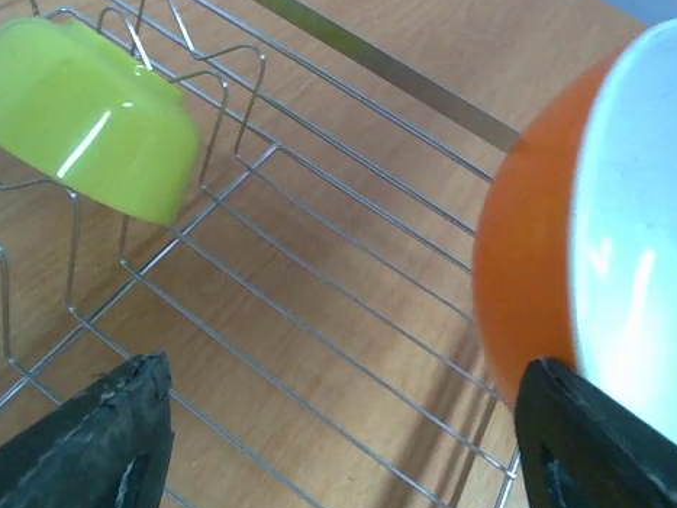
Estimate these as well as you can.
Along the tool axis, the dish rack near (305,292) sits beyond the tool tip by 7 inches.
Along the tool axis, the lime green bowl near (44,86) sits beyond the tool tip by 5 inches.
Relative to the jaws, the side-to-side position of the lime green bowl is 4 inches left.
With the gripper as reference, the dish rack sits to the left.
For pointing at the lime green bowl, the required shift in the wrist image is up.
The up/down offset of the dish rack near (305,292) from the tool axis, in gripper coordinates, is 5 inches down.
